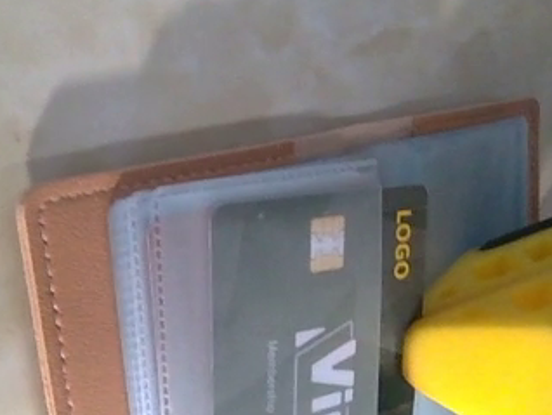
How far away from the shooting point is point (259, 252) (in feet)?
0.42

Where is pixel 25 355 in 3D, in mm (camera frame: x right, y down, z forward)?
(-43, 26, 115)

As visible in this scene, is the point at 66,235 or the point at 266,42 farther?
the point at 266,42

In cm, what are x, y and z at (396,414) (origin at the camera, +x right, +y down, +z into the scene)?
(2.9, 4.9, 16.3)

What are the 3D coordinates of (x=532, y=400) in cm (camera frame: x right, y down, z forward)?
(5.1, 3.9, 13.8)

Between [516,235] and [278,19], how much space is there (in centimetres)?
8.6

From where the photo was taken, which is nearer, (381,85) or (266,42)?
(266,42)

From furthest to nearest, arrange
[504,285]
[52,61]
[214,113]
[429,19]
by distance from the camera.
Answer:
1. [429,19]
2. [504,285]
3. [214,113]
4. [52,61]

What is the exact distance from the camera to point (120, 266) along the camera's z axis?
4.62 inches

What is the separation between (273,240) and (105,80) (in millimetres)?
43

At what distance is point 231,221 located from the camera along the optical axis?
0.417 feet

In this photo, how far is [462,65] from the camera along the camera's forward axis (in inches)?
7.60

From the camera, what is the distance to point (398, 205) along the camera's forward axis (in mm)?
159

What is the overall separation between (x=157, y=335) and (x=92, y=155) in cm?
3.4

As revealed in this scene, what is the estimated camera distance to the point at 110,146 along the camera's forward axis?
12.2 cm

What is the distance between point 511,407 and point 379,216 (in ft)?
0.16

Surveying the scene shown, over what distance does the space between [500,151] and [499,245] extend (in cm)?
3.0

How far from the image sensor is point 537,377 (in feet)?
0.45

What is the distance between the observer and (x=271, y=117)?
0.15 m

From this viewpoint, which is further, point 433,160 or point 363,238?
point 433,160

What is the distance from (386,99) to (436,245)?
0.04 meters

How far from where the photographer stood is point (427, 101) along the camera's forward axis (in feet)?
0.60

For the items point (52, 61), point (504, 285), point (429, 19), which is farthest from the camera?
point (429, 19)
